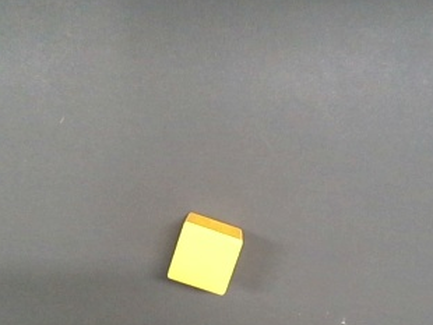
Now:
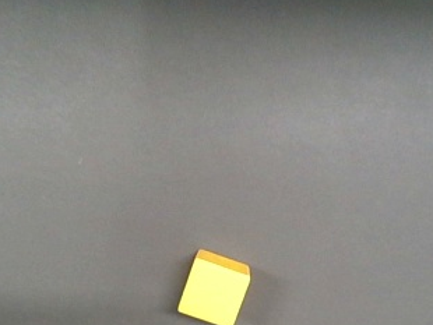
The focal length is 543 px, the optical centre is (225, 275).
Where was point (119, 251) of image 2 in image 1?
[105, 216]
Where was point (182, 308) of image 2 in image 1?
[172, 275]
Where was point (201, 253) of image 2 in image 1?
[191, 216]
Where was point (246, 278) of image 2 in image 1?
[238, 242]
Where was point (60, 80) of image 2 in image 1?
[38, 32]
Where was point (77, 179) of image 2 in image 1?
[59, 139]
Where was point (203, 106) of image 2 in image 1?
[190, 59]
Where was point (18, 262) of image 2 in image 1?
[1, 229]
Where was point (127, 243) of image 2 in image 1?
[114, 207]
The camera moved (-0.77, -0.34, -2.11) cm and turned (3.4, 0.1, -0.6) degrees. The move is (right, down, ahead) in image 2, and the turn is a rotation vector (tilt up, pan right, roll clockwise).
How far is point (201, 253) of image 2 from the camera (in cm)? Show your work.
Same point in image 1: (191, 216)
Lens distortion: small
Without the rotation = (191, 216) rotated by (-3.4, -0.1, 0.6) degrees = (191, 248)
Parallax in x = 191 − 201 = -10 px
Pixels from centre = 191 − 225 = -34 px
Depth = (focal length × move right − pixels from centre × move ahead) / parallax = (543 × (-0.77) − (-34) × (-2.11)) / (-10) = (-418.11 − 71.74) / (-10) = -489.85 / (-10) = 49.0 cm
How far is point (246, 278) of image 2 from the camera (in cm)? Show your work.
Same point in image 1: (238, 242)
Lens distortion: small
Without the rotation = (238, 242) rotated by (-3.4, -0.1, 0.6) degrees = (237, 274)
Parallax in x = 237 − 246 = -9 px, too small to triangulate
Depth by eye ≈ 46.1 cm
